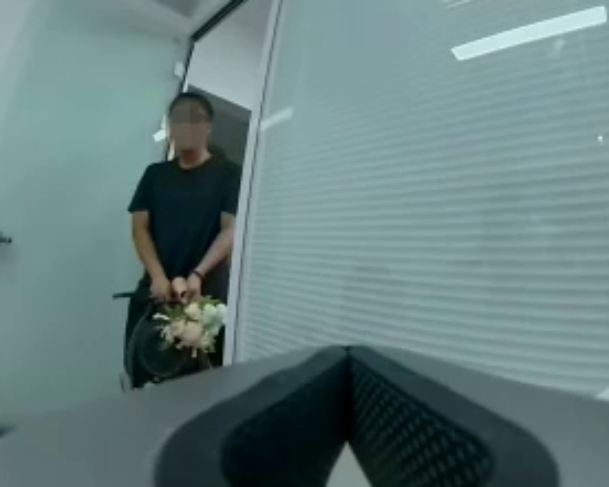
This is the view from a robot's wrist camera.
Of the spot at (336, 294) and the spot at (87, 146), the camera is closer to the spot at (336, 294).
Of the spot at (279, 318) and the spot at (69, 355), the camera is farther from the spot at (69, 355).
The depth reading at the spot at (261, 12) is 1.4 meters.
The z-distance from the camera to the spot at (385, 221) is 0.7 meters.
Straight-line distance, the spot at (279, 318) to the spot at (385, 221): 0.4 meters.
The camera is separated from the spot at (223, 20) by 1.5 meters.
